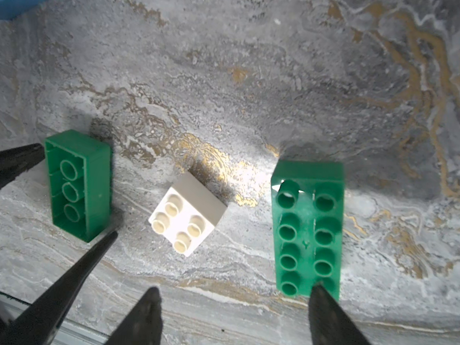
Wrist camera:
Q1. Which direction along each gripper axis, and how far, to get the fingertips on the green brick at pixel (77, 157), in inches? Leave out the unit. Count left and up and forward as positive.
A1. 4.1, 0.6, 3.3

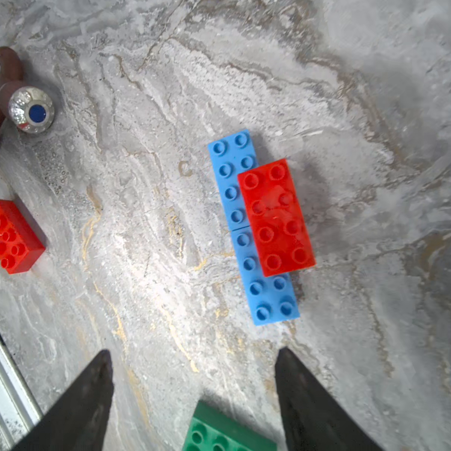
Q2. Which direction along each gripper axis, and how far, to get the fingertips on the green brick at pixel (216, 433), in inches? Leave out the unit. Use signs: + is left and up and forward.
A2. -0.5, -4.7, 1.4

